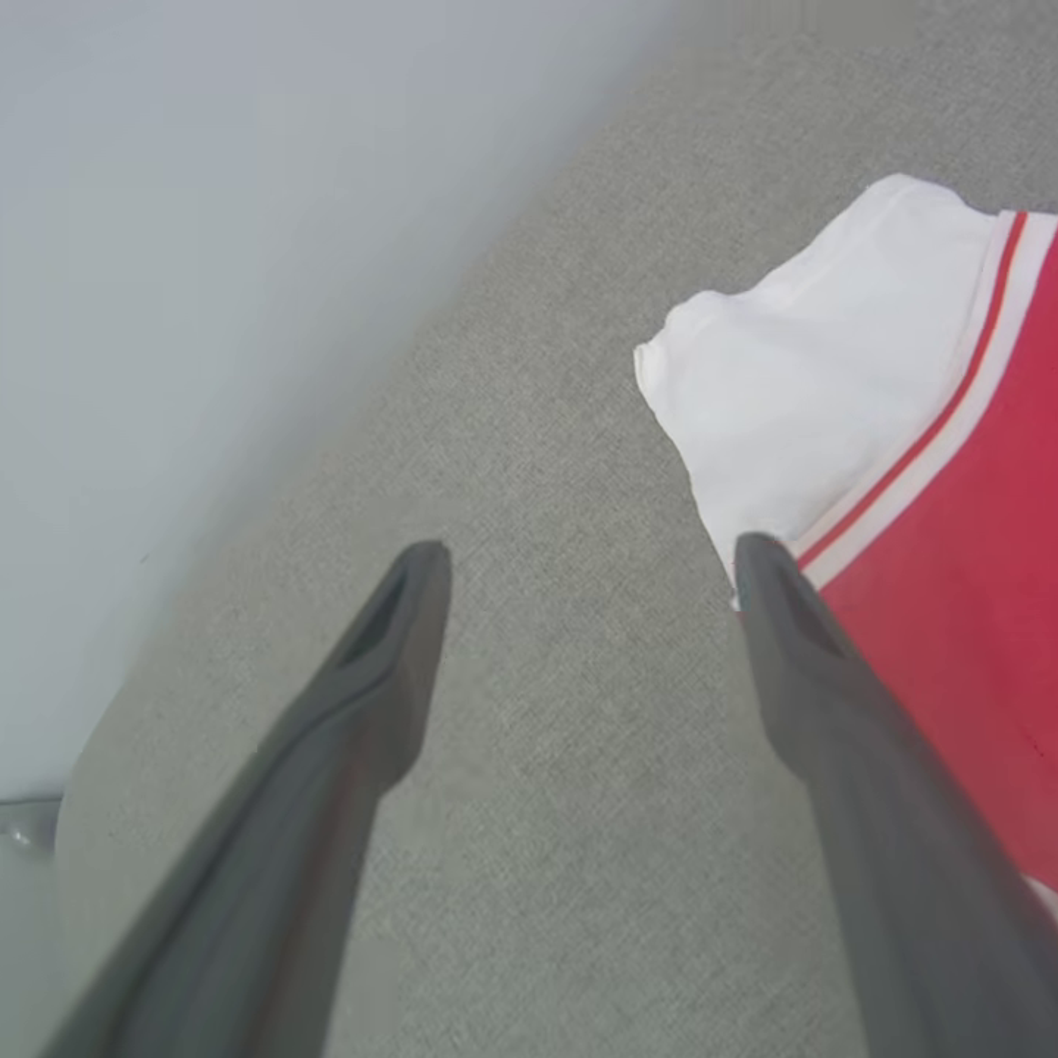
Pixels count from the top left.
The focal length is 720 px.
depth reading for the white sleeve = 26.7 centimeters
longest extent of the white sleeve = 12.9 centimeters
